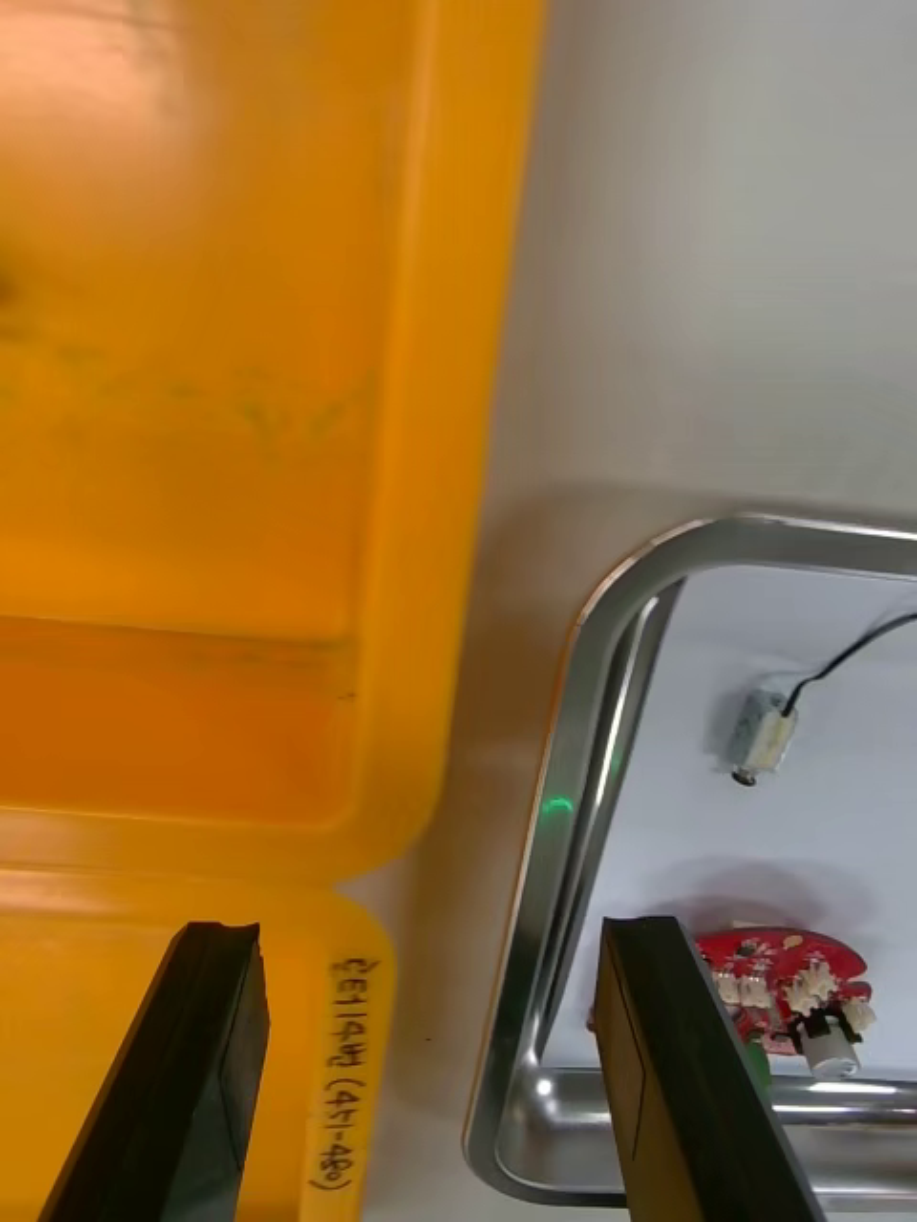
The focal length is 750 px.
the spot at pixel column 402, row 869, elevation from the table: 0 mm.
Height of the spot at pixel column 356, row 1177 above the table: 68 mm.
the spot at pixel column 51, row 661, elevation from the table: 20 mm.
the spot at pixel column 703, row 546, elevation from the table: 29 mm.
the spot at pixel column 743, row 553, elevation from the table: 29 mm.
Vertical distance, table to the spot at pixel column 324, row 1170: 69 mm.
